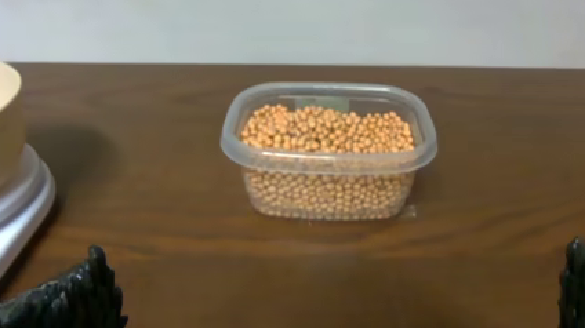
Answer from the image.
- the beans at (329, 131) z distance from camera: 0.36 m
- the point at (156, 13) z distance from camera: 0.57 m
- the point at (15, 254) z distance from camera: 0.32 m
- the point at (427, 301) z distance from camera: 0.29 m
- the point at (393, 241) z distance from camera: 0.33 m
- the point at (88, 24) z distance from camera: 0.58 m
